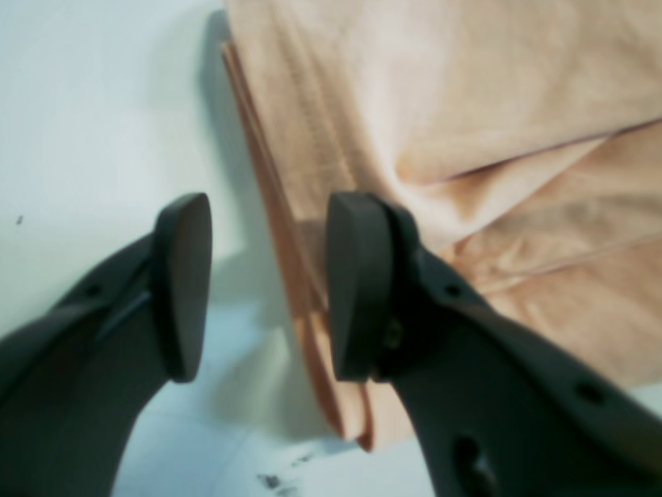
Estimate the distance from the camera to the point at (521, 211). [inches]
6 in
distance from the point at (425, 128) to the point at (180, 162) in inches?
3 in
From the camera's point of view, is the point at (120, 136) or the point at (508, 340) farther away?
The point at (120, 136)
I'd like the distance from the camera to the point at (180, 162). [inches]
6 in
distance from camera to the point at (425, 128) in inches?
6 in
